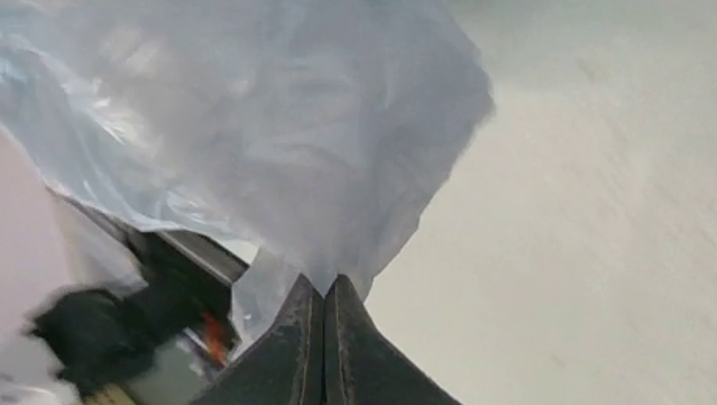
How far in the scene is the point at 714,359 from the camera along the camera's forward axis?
30.8 centimetres

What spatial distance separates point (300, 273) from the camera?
0.137 metres

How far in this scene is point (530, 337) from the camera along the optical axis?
1.246 feet

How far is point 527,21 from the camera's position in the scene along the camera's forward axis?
306mm

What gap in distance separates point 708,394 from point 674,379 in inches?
0.62

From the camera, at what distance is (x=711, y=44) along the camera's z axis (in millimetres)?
258

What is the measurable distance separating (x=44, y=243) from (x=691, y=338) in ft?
2.579

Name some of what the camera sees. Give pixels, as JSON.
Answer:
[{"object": "film", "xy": [180, 67]}]

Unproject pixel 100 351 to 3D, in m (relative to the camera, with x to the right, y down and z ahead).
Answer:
(-0.212, 0.122, 0.541)

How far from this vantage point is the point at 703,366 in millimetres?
313

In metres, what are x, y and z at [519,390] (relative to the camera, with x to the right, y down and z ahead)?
(0.096, 0.112, 0.403)

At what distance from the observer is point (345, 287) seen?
0.129 metres

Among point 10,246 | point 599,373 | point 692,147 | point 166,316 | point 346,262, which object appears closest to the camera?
point 346,262

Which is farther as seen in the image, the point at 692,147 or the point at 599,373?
the point at 599,373

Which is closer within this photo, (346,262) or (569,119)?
(346,262)

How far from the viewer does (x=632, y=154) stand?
29.7 centimetres

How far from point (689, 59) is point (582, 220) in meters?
0.092
